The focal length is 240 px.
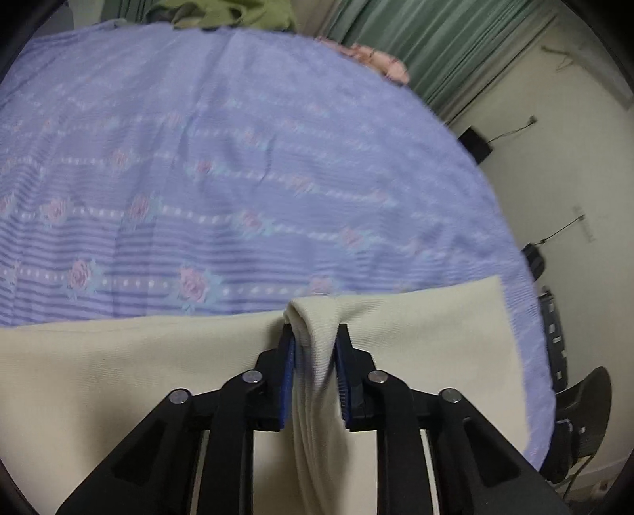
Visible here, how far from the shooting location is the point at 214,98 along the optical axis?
0.211 meters

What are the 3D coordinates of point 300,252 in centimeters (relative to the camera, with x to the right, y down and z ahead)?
(-1.0, -1.2, 17.7)

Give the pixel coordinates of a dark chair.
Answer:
[586, 412]

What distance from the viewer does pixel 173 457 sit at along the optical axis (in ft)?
0.127

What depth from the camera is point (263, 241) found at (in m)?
0.168

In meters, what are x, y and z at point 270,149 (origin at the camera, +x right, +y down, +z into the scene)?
(-0.042, -0.115, 0.211)

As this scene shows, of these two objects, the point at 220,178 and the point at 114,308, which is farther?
the point at 220,178

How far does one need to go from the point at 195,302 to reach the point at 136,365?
0.055m

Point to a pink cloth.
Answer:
[377,55]

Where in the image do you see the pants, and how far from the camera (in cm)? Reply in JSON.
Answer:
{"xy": [312, 317], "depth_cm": 9.6}

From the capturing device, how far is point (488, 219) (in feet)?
1.462

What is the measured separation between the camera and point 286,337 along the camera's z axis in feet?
0.319

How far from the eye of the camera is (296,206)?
0.195 m

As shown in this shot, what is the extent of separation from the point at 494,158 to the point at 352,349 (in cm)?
266.3

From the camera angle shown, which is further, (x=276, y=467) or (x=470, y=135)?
(x=470, y=135)

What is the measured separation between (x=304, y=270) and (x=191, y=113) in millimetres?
199

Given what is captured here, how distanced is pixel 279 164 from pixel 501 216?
0.676m

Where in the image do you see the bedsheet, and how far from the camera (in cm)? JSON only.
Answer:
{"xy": [237, 158], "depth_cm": 19.0}

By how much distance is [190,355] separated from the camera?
3.87 inches

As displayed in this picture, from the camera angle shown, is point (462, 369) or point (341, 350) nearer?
point (341, 350)

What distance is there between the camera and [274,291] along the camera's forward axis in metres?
0.156
